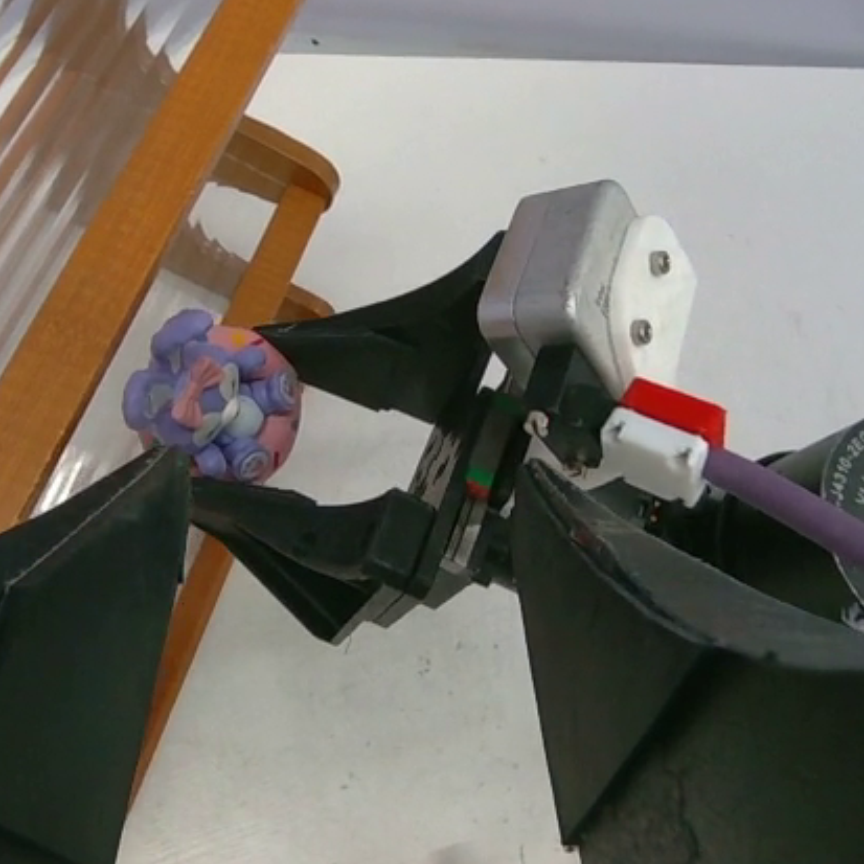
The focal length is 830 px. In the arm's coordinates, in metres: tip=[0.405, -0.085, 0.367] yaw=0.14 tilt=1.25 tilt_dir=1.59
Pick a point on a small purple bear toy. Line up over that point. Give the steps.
Small purple bear toy: at (214, 398)
Spot straight below the gripper: (163, 603)
Error right in the image ≈ -0.009 m, after correcting for the viewing angle (in raw pixels, the point is right of the landing spot)
Error up in the image ≈ 0.051 m
Image right, in the arm's axes = (cos(yaw), sin(yaw)) = (cos(0.14), sin(0.14)) = (0.990, 0.140)
Image up, in the arm's axes = (-sin(yaw), cos(yaw)) = (-0.140, 0.990)
Move = error right * image right + error up * image up = -0.009 * (0.990, 0.140) + 0.051 * (-0.140, 0.990) = (-0.016, 0.049) m
Target = tip + move = (0.405, -0.085) + (-0.016, 0.049) = (0.389, -0.036) m
Distance to move = sqrt((-0.016)^2 + 0.049^2) = 0.052 m
Already lined up (within 0.02 m)? 0.052 >= 0.02, so no
